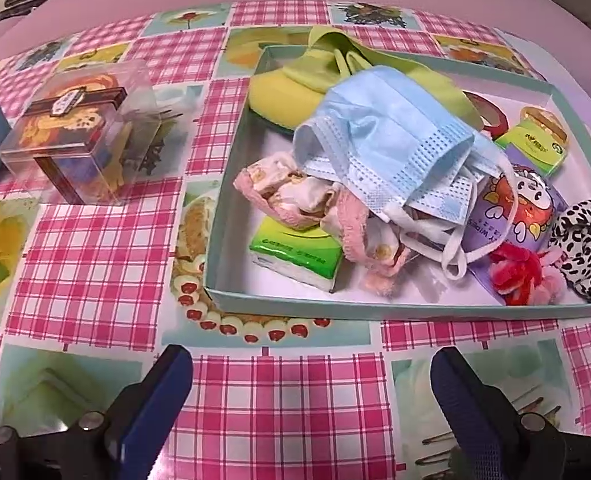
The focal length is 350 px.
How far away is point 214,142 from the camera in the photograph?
255 millimetres

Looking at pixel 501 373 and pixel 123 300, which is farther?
pixel 123 300

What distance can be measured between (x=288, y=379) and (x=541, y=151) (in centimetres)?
23.6

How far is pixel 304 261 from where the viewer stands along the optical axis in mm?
174

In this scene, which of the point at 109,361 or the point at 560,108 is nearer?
the point at 109,361

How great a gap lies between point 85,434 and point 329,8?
0.49 m

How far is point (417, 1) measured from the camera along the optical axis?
460 millimetres

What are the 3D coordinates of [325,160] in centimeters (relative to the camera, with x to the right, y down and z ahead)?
(1.4, -3.9, 16.7)

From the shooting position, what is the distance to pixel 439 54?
33.0 cm

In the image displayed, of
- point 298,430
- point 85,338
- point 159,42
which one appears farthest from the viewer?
point 159,42

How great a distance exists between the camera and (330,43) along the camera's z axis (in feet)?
0.67

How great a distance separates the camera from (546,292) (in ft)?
0.51

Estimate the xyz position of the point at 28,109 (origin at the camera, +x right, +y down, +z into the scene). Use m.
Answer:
(-0.207, -0.103, 0.200)

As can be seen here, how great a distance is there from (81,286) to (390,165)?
0.20 metres

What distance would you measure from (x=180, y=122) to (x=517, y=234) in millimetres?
263

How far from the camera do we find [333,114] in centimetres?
16.3

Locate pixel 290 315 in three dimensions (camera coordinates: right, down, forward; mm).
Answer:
(-3, 39, 178)

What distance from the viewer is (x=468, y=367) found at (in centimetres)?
8.9

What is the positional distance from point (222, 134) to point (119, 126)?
0.08 metres

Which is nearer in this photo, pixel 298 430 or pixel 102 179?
pixel 298 430

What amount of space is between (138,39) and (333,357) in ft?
1.42

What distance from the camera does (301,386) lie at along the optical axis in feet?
0.53

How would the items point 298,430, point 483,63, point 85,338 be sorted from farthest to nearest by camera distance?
point 483,63, point 85,338, point 298,430
